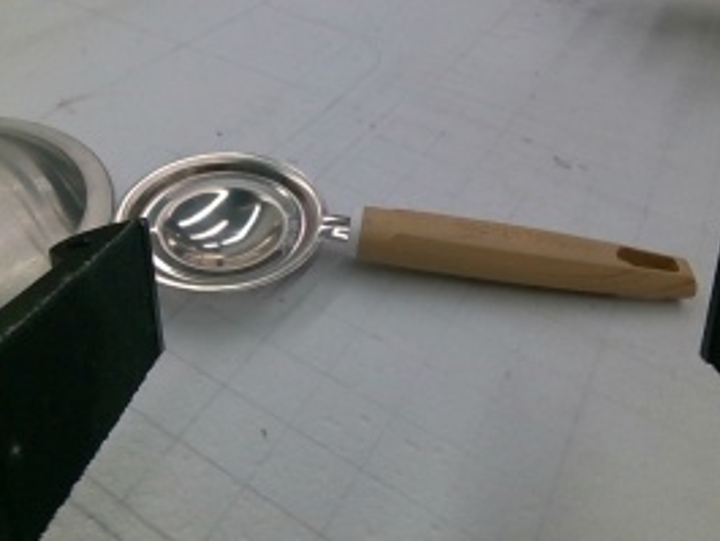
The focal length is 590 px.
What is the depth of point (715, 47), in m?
0.380
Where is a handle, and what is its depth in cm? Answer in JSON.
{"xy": [430, 243], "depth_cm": 20.4}
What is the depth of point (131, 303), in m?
0.088
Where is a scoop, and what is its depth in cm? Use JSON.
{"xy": [229, 207], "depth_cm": 21.8}
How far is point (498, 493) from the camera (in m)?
0.158
